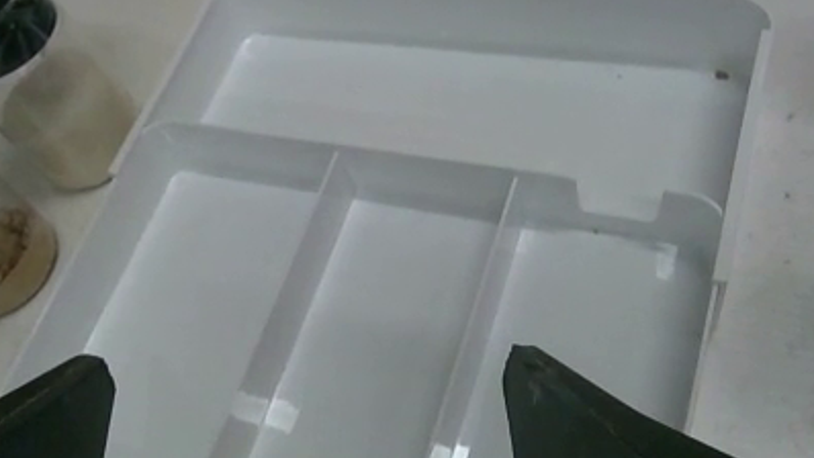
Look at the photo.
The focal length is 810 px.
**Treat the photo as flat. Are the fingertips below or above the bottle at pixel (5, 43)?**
The fingertips appear below the bottle at pixel (5, 43) in the photo.

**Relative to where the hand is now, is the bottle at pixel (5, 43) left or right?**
Left for the bottle at pixel (5, 43).

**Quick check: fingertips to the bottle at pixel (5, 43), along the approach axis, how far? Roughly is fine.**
Roughly 22 centimetres ahead of the tips.

